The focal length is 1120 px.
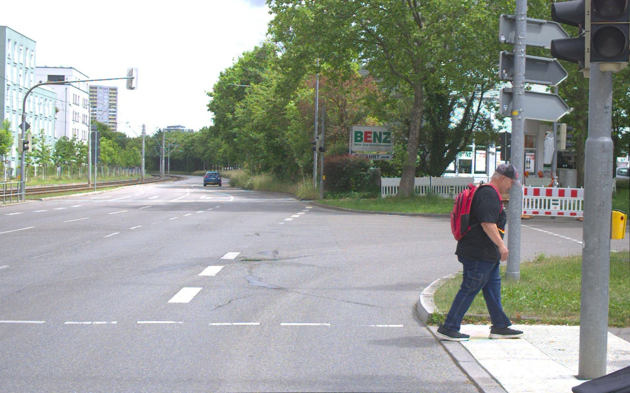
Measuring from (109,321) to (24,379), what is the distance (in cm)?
306

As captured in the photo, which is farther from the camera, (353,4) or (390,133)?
(390,133)

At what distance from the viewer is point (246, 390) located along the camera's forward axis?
26.0ft

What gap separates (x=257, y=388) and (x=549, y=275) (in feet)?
28.0

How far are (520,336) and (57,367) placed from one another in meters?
4.02

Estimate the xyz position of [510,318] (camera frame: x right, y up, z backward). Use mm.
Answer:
(1746, -1112, -9942)

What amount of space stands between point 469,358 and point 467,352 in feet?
1.03

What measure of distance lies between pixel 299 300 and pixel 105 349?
13.0 feet

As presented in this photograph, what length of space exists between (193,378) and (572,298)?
5.66 metres

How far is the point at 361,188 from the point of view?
54240 millimetres

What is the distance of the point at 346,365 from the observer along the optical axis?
9.00 metres

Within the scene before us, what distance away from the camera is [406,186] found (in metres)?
49.4

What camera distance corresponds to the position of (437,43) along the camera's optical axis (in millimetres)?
43650

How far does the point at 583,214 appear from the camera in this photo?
119 ft

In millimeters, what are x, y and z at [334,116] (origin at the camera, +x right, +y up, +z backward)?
(1150, 3962, -58732)

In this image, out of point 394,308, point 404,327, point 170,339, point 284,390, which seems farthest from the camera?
point 394,308

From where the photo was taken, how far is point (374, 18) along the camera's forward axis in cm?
4308

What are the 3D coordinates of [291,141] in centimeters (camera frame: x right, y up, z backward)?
(-122, 298, -6570)

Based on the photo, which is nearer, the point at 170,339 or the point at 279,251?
the point at 170,339

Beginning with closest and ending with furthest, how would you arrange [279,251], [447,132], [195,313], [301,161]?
[195,313] → [279,251] → [447,132] → [301,161]

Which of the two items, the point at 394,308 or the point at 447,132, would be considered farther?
the point at 447,132

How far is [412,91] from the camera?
53837 mm

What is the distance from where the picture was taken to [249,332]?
1071 cm
